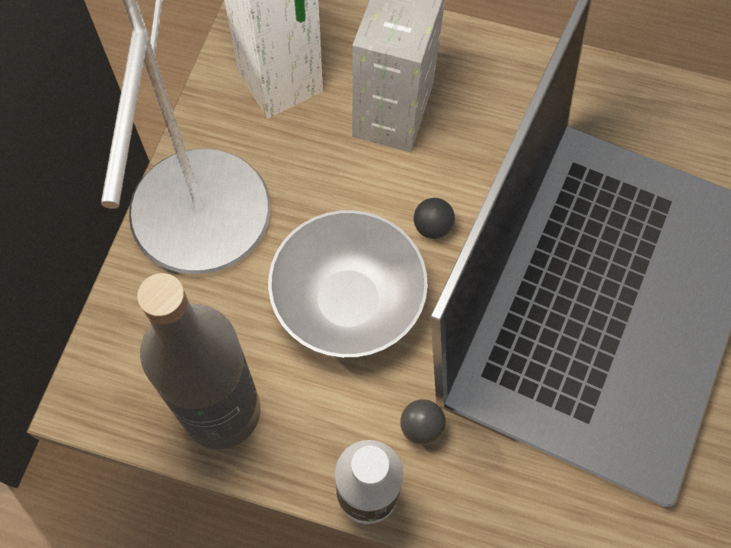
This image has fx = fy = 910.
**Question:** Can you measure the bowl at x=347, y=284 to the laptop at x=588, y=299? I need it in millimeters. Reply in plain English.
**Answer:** Taking depth into account, the bowl at x=347, y=284 and the laptop at x=588, y=299 are 243 millimetres apart.

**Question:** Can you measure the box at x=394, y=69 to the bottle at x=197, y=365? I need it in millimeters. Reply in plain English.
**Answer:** Taking depth into account, the box at x=394, y=69 and the bottle at x=197, y=365 are 359 millimetres apart.

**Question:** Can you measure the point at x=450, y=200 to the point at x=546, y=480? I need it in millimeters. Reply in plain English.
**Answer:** Taking depth into account, the point at x=450, y=200 and the point at x=546, y=480 are 306 millimetres apart.

